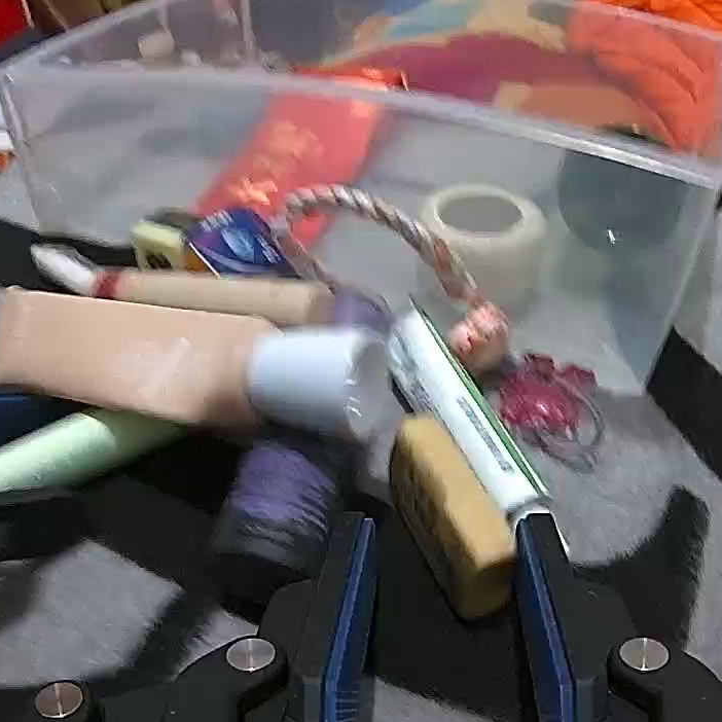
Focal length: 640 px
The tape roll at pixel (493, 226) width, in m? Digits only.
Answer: 0.032
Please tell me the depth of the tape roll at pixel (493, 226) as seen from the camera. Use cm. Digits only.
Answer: 15.4
